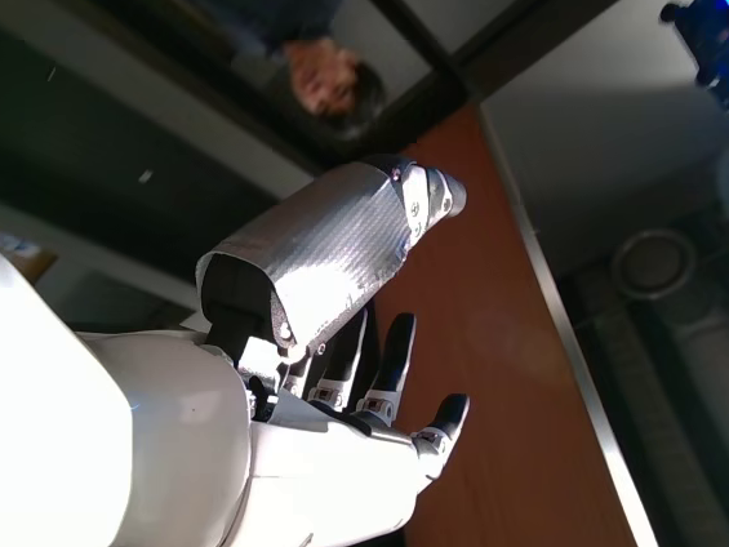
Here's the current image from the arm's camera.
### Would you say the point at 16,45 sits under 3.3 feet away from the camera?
no

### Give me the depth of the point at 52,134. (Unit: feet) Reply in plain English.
Its depth is about 7.7 feet.

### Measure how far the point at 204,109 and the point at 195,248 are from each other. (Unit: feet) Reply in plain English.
Looks like 3.6 feet.

